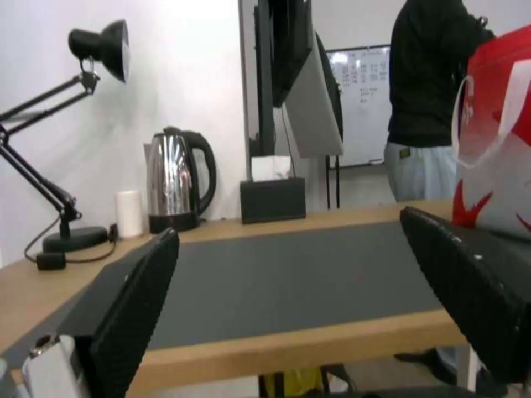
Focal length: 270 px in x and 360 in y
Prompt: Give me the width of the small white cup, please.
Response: 6.3 cm.

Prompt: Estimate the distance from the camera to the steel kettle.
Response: 75.7 cm.

